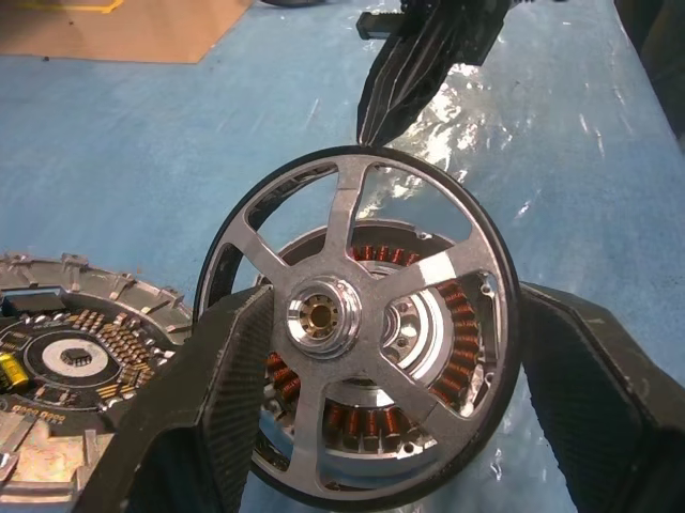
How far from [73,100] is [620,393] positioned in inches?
15.68

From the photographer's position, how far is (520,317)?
0.282 ft

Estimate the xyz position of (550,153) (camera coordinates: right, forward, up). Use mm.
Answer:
(121, 247, 63)

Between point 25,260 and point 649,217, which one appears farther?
point 649,217

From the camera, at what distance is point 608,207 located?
8.48 inches

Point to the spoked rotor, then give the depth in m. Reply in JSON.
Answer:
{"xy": [353, 341], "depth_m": 0.098}

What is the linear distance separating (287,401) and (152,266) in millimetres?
132

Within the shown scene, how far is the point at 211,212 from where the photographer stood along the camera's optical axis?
9.23 inches

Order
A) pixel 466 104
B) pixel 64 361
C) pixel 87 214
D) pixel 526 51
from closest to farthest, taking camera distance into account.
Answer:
pixel 64 361
pixel 87 214
pixel 466 104
pixel 526 51

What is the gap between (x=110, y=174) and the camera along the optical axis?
262 mm

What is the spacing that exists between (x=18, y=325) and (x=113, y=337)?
0.096 ft

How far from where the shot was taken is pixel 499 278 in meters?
0.09

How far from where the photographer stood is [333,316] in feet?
0.33

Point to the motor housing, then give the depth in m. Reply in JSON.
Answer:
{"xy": [428, 322], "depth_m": 0.140}

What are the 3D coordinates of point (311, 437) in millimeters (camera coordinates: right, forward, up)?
(-8, 98, -42)

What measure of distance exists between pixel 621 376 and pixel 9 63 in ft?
1.69

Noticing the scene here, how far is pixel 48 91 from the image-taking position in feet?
1.12

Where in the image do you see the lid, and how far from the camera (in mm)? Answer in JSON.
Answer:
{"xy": [76, 374], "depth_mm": 126}

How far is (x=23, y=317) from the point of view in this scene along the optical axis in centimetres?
13.3

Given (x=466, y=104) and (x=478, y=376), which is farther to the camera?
(x=466, y=104)
